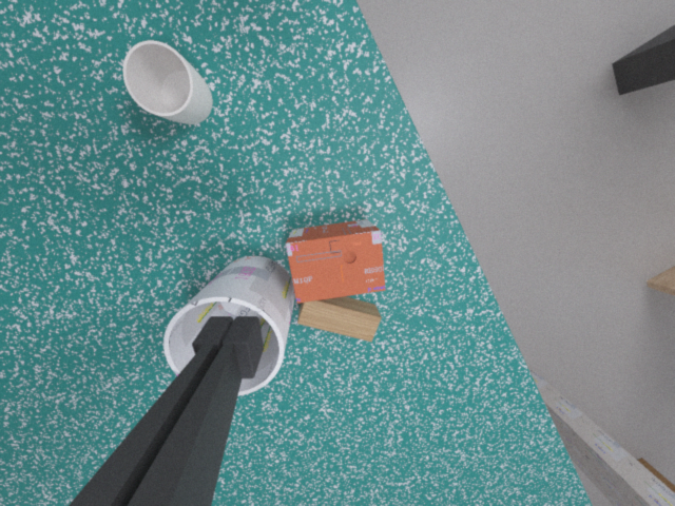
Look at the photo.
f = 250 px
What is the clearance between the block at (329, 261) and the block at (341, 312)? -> approximately 0.4 inches
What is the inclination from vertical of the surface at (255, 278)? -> approximately 0 deg
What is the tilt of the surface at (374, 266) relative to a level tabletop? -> approximately 0 deg
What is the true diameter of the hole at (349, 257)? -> approximately 0.4 inches
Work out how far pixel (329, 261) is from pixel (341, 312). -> approximately 2.8 inches
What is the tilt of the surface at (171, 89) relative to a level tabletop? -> approximately 0 deg
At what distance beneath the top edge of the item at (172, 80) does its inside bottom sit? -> approximately 1.5 inches
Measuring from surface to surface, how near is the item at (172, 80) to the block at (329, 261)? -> approximately 4.8 inches
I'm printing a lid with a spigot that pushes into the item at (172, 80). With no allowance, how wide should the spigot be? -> approximately 1.7 inches
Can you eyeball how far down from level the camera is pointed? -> approximately 73 deg
